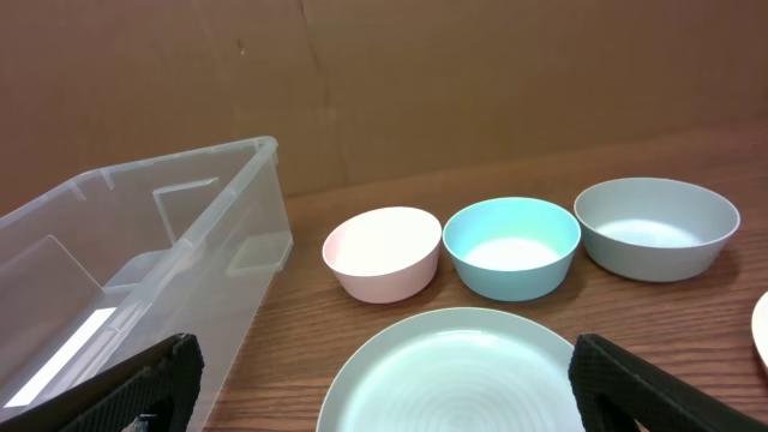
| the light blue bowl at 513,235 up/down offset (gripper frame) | 117 millimeters down |
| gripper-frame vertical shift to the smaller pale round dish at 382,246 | 144 millimeters down |
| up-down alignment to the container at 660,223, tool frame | 100 millimeters down |
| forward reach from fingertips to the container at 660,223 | 282 millimeters |
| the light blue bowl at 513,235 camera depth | 405 millimeters |
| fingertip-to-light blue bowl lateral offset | 136 millimeters right |
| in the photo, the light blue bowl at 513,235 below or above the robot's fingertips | above |
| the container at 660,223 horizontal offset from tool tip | 282 millimeters right |
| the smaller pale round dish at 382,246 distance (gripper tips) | 345 millimeters |
